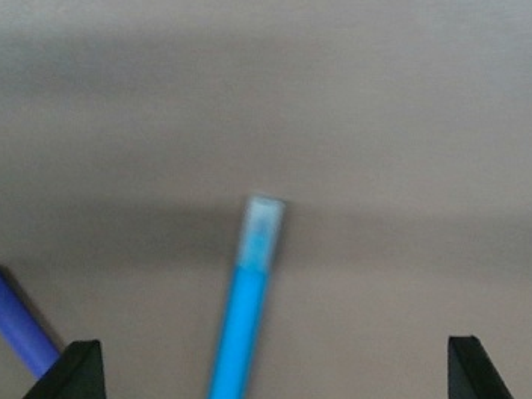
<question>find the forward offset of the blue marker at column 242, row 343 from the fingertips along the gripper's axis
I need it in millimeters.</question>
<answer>Still 116 mm.</answer>
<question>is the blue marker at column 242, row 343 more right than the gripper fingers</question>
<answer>no</answer>
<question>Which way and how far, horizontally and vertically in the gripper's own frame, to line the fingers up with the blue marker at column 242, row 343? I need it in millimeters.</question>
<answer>Move 24 mm to the left and 56 mm down.</answer>
